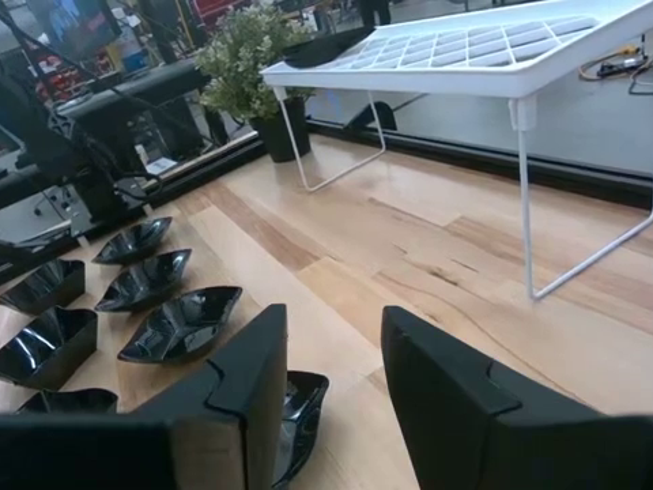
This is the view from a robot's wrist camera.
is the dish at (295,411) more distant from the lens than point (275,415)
yep
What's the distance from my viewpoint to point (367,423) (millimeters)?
Point (367,423) sits about 255 mm away.
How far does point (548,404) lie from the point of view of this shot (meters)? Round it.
Estimated at 0.06 m.
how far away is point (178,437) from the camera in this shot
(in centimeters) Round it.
I'd estimate 3 cm.
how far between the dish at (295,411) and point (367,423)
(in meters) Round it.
I get 0.04 m.
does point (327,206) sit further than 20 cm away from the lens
yep
